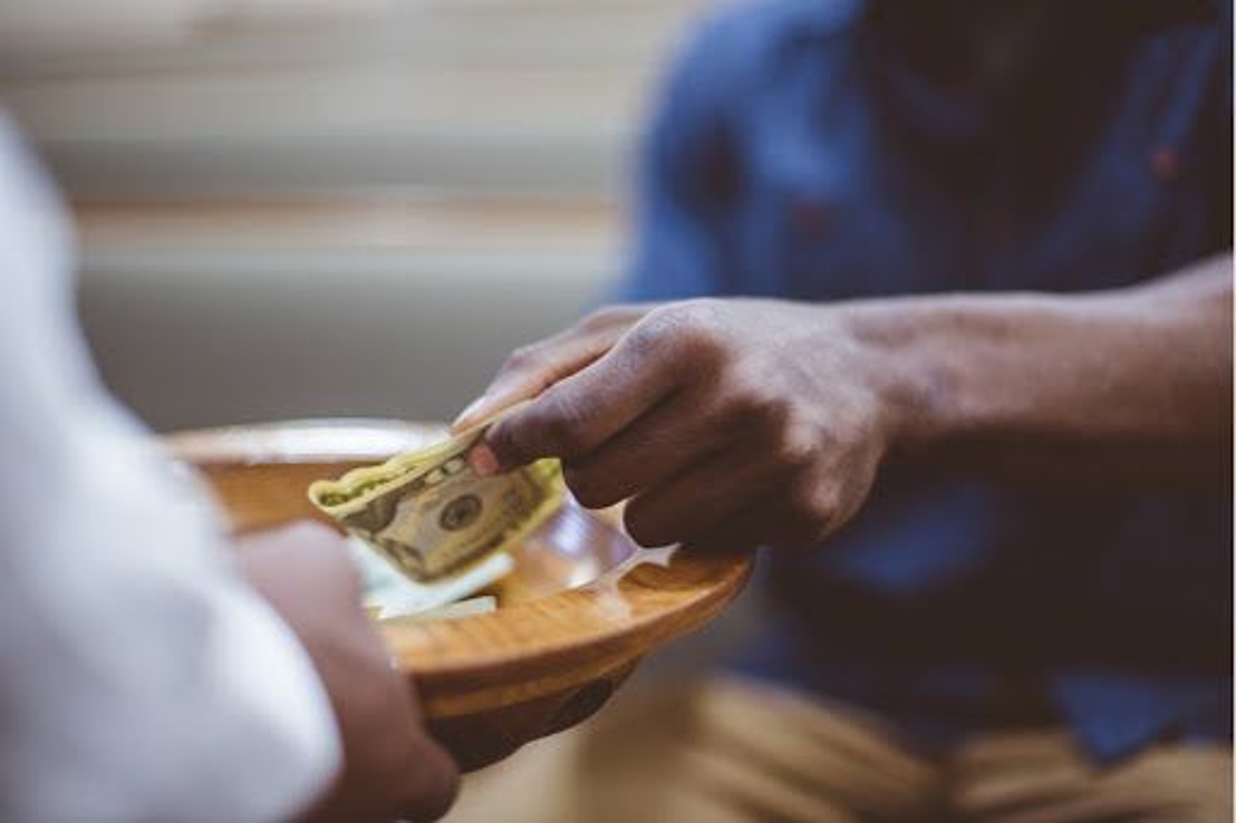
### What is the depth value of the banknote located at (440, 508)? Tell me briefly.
The banknote located at (440, 508) appears at a camera distance of 65.3 centimetres.

